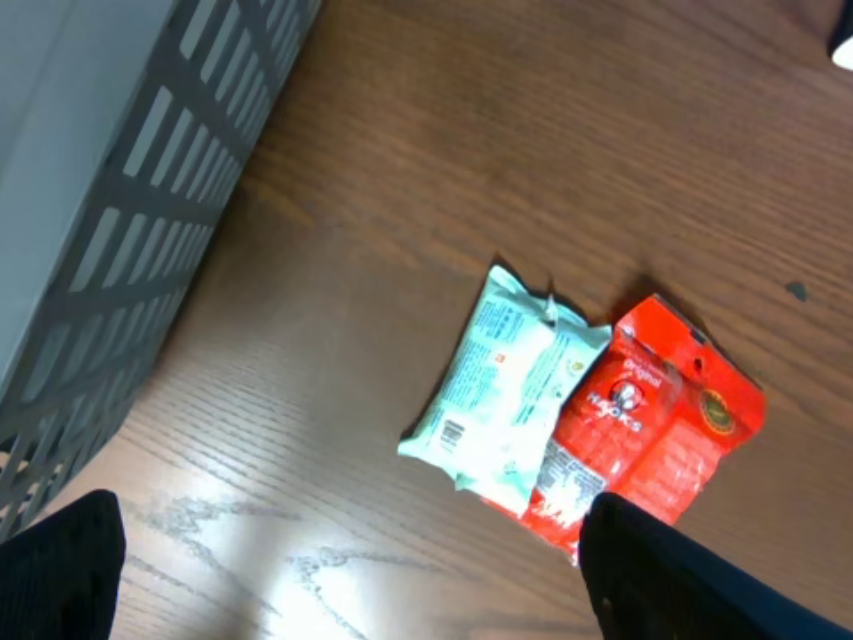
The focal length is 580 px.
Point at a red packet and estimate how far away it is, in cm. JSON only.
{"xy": [665, 409], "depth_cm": 33.5}
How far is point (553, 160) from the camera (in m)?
0.36
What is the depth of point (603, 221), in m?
0.36
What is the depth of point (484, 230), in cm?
36.8
